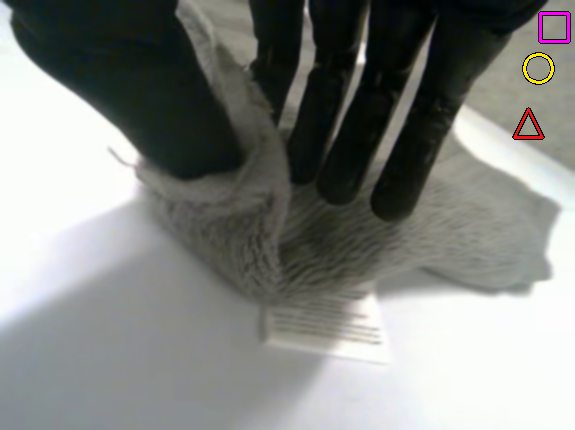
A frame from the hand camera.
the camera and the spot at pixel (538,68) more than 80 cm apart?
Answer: No
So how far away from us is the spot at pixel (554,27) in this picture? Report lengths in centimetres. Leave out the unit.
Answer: 55.8
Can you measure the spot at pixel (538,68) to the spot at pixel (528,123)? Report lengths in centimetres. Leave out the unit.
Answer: 9.3
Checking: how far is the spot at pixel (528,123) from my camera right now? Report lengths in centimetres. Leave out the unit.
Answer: 61.8
